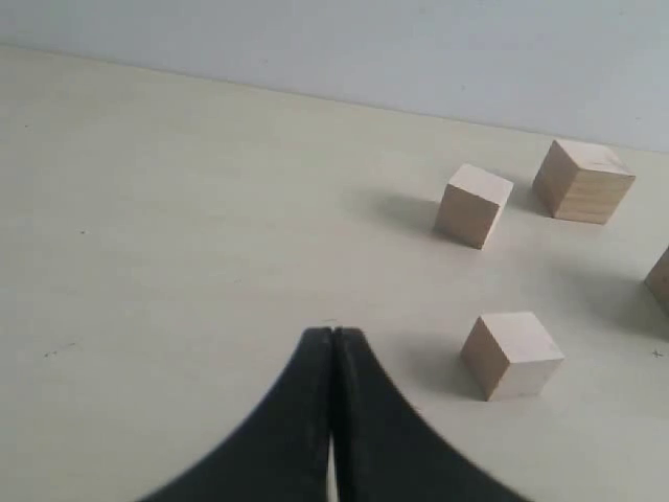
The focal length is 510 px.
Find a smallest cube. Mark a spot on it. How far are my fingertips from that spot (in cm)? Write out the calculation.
Where the fingertips would meet: pixel (339, 365), depth ≈ 12.0 cm
Smallest cube: pixel (512, 355), depth ≈ 30.9 cm
Ahead = object depth - fingertip depth = 30.9 - 12.0 = 18.9 cm
Right of the fingertips ≈ 10.6 cm
Down from the fingertips ≈ 4.4 cm
Distance = √(ahead² + right² + down²) = √(18.9² + 10.6² + 4.4²) = 22.1 cm
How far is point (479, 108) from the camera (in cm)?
67.8
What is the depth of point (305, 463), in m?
0.066
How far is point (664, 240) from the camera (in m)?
0.526
